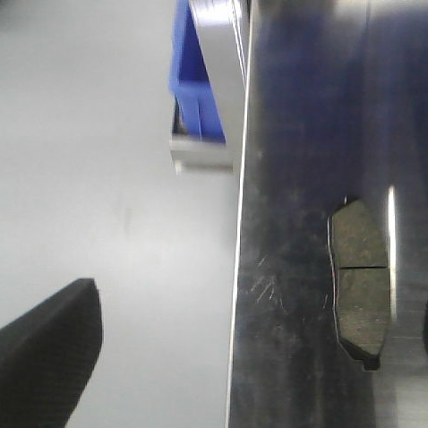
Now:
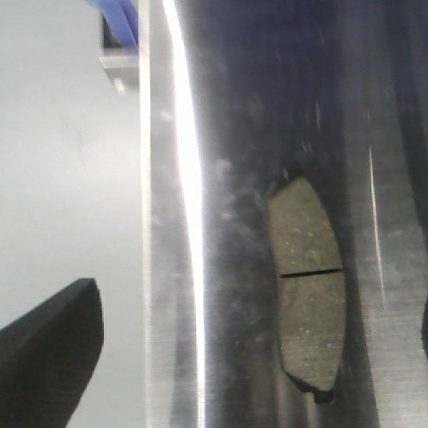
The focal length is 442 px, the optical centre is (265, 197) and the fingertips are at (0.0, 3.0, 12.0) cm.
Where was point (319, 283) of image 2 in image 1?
[370, 275]
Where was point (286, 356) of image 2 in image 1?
[344, 326]
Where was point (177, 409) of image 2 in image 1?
[254, 366]
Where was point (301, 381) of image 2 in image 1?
[355, 347]
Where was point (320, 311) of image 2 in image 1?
[370, 294]
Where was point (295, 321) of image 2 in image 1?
[351, 301]
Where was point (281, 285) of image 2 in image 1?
[341, 274]
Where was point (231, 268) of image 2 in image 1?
[301, 263]
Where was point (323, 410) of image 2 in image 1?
[371, 377]
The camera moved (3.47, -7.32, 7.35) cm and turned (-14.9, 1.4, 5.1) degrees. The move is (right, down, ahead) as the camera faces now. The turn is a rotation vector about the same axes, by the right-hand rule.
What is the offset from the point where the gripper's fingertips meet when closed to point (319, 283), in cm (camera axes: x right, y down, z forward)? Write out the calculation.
Same point in image 1: (370, 275)
Lens distortion: small
Corrected for the turn = (370, 275) rotated by (14.9, -1.4, -5.1) degrees = (359, 150)
Disparity in y = 150 − 283 = -133 px
Pixels from centre = 150 − 197 = -47 px
Depth = (focal length × move down − pixels from centre × move ahead) / disparity = (442 × (-7.32) − (-47) × 7.35) / (-133) = (-3235.44 − (-345.45)) / (-133) = -2889.99 / (-133) = 21.7 cm
Right of the camera = (x − centre x) × depth / focal length = (319 − 265) × 21.7 / 442 = 2.7 cm
Down from the camera = (y − centre y) × depth / focal length = (283 − 197) × 21.7 / 442 = 4.2 cm
From the fingertips = (right, down, depth) − fingertips = (2.7, 4.2, 21.7) − (0.0, 3.0, 12.0) = (2.7, 1.2, 9.7) cm
Between the fingers? no
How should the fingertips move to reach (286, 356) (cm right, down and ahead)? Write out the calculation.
Same point in image 1: (344, 326)
Lens distortion: small
Corrected for the turn = (344, 326) rotated by (14.9, -1.4, -5.1) degrees = (336, 201)
Disparity in y = 201 − 356 = -155 px
Pixels from centre = 201 − 197 = 4 px
Depth = (focal length × move down − pixels from centre × move ahead) / disparity = (442 × (-7.32) − 4 × 7.35) / (-155) = (-3235.44 − 29.4) / (-155) = -3264.84 / (-155) = 21.1 cm
Right of the camera = (x − centre x) × depth / focal length = (286 − 265) × 21.1 / 442 = 1.0 cm
Down from the camera = (y − centre y) × depth / focal length = (356 − 197) × 21.1 / 442 = 7.6 cm
From the fingertips = (right, down, depth) − fingertips = (1.0, 7.6, 21.1) − (0.0, 3.0, 12.0) = (1.0, 4.6, 9.1) cm
Between the fingers? no
